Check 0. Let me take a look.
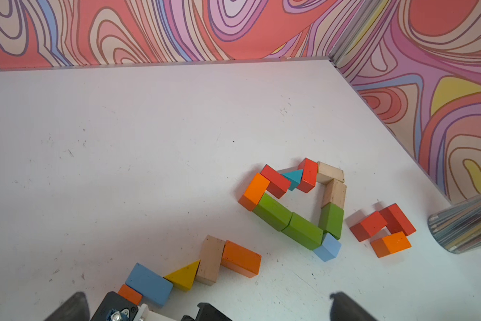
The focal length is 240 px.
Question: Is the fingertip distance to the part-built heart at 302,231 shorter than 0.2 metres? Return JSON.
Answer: {"value": false}

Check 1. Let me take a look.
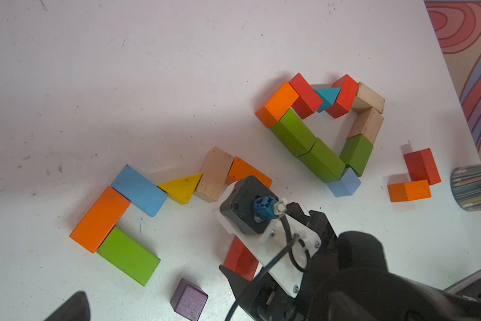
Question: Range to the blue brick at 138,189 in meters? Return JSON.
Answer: {"value_m": 0.271}

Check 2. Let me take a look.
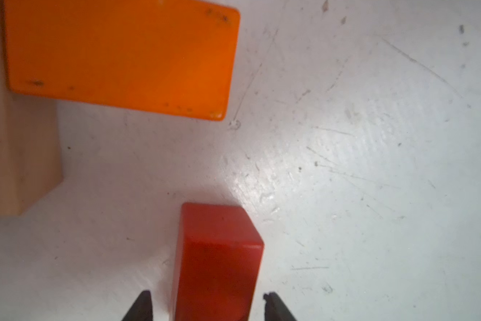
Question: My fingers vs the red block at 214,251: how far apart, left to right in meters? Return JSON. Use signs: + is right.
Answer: {"right_m": 0.003}

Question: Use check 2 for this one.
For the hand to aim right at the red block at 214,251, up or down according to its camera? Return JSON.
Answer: {"value": "up"}

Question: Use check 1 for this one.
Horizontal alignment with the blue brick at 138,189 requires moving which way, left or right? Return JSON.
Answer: {"value": "left"}

